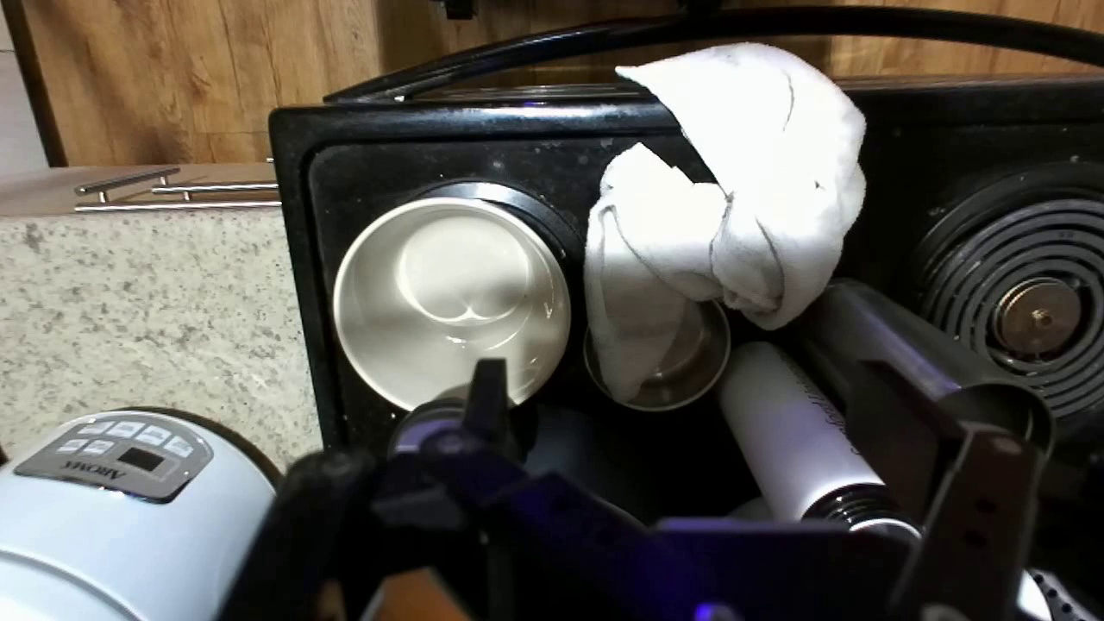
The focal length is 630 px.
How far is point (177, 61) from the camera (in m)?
1.326
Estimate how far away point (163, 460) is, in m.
0.515
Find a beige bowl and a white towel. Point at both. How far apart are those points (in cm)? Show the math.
Beige bowl: pixel (448, 303), depth ≈ 49.7 cm
White towel: pixel (768, 190), depth ≈ 41.3 cm
Difference across the image ≈ 23.4 cm
Depth difference = 49.7 - 41.3 = 8.4 cm
Total distance = √(difference across the image² + depth difference²) = √(23.4² + 8.4²) = 24.9 cm
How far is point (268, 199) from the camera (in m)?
0.550
